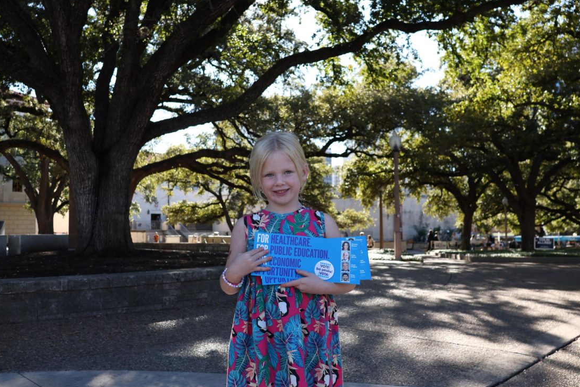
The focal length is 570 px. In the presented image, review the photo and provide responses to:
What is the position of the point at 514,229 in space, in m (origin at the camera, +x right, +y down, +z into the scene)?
(22.17, 3.52, 55.68)

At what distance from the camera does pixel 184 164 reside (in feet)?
56.8

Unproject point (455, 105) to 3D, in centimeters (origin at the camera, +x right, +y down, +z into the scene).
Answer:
(617, -330, 2107)

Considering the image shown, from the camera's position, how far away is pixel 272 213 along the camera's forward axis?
272 cm

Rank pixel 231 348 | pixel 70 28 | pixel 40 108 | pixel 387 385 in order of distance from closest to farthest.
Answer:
pixel 231 348
pixel 387 385
pixel 70 28
pixel 40 108

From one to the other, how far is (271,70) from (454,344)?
737cm

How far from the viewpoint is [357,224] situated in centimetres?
5129

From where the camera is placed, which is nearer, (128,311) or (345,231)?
(128,311)

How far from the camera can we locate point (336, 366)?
8.64 ft

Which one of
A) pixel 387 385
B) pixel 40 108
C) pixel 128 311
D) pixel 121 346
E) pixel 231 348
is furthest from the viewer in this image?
pixel 40 108

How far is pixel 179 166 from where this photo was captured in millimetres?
17074

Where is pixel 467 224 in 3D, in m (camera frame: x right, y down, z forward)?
(9.63, 1.67, 30.58)

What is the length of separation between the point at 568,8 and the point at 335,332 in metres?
13.4

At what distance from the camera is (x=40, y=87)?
34.5 feet

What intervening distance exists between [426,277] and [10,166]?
91.8 feet

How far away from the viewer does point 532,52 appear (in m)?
16.1

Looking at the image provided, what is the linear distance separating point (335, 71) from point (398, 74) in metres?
2.15

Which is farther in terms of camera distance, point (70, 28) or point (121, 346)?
point (70, 28)

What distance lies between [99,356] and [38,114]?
14208 mm

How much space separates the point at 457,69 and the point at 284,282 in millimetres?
14212

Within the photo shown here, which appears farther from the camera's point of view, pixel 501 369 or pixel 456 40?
pixel 456 40

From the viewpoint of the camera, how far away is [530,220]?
80.6ft

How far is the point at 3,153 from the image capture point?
2175cm
